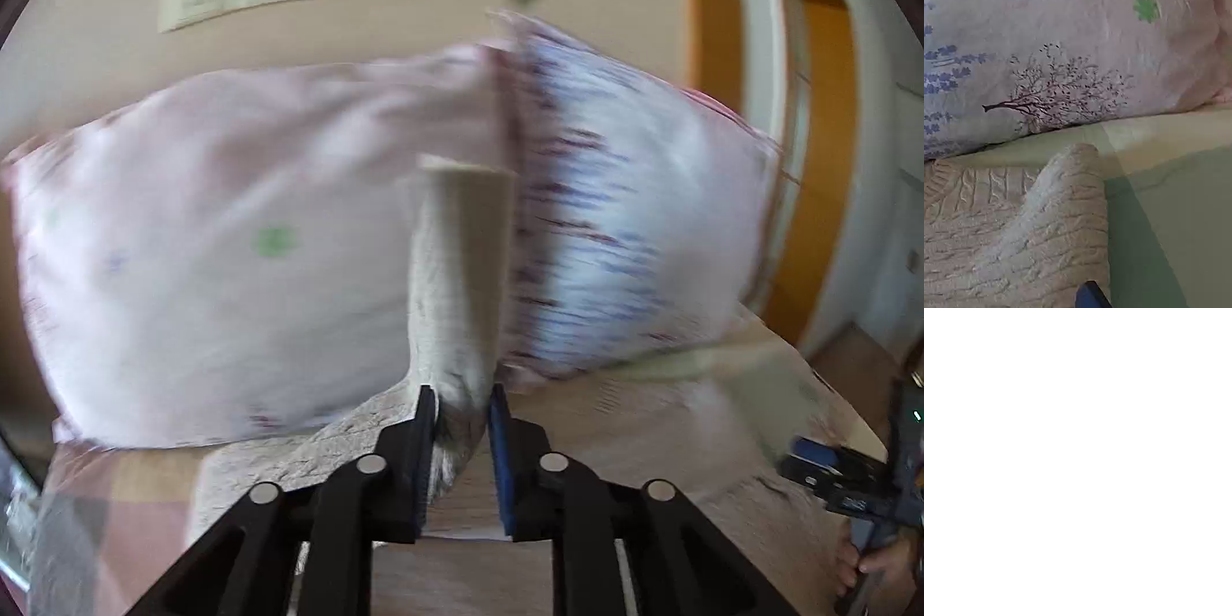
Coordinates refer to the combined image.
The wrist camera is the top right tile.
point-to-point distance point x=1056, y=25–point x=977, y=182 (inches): 5.8
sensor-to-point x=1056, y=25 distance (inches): 10.2
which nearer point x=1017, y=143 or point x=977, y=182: point x=977, y=182
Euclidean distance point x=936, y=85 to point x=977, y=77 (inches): 1.5
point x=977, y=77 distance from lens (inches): 10.9
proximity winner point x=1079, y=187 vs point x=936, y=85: point x=1079, y=187
